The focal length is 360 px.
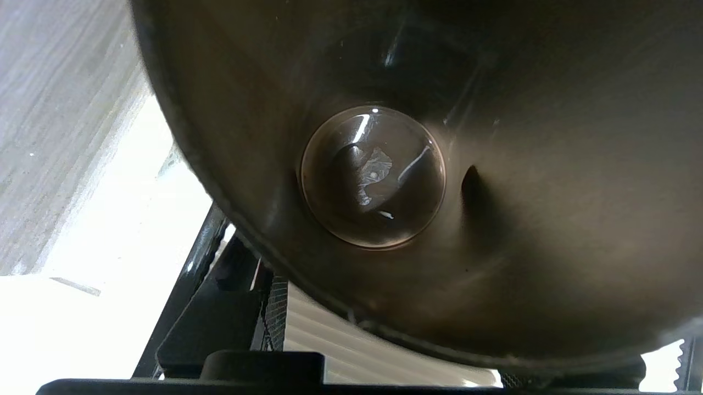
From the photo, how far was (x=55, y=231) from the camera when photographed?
0.141 m

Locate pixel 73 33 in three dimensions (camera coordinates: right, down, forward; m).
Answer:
(-0.093, -0.057, 0.119)

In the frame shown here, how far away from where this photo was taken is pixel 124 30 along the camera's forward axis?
14.0cm

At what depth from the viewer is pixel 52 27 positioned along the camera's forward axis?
0.367 feet

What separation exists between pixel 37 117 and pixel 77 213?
0.153 ft

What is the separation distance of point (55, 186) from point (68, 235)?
0.026m

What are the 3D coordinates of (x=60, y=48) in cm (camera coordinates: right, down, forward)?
(-9.5, -5.0, 11.7)

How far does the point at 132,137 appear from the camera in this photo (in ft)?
0.537

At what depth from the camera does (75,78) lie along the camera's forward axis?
125 millimetres

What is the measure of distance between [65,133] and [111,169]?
31mm

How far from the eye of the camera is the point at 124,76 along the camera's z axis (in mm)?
147

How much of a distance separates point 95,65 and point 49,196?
0.051m

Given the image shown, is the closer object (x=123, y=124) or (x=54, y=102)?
(x=54, y=102)

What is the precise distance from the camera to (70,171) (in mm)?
138

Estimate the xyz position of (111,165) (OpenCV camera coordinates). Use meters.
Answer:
(-0.106, -0.016, 0.158)

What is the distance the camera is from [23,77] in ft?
0.356

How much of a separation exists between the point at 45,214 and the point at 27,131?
0.114 ft

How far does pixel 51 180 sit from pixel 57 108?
0.089 feet

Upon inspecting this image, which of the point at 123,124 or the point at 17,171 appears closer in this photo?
the point at 17,171

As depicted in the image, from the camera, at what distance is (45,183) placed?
0.423 ft
